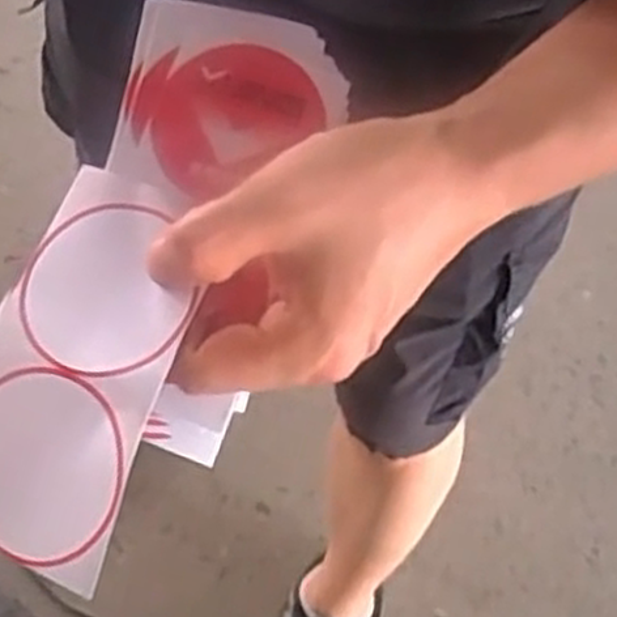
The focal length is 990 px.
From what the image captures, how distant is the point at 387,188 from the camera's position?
1.075ft

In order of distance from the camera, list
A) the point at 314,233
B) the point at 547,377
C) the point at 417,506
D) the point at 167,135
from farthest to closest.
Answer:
the point at 547,377
the point at 417,506
the point at 167,135
the point at 314,233

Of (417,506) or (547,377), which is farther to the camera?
(547,377)

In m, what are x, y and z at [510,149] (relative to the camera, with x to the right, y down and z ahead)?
(0.067, -0.054, 0.339)

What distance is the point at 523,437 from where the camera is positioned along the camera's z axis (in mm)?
1354

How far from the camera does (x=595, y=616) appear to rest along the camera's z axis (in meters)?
1.245

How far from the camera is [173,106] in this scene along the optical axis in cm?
37.8

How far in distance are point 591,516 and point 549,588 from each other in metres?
0.116

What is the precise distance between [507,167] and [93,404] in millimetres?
163

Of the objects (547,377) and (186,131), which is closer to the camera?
(186,131)

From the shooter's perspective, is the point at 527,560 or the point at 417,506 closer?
the point at 417,506

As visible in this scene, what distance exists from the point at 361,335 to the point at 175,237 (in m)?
0.072

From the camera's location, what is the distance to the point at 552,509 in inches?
51.79

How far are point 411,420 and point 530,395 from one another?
0.618m

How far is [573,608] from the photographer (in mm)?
1250

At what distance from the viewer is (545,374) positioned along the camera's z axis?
1.403 m

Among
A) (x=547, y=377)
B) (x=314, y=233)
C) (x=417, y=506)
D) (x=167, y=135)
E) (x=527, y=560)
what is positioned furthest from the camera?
(x=547, y=377)

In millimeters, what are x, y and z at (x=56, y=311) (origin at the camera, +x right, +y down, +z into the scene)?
(-91, 1, 352)

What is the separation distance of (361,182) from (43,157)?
4.017 ft

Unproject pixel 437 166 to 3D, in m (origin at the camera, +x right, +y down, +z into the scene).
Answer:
(0.042, -0.047, 0.333)

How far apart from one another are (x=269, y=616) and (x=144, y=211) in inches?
35.84

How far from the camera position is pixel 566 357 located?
4.698ft

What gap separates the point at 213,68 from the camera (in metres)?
0.383
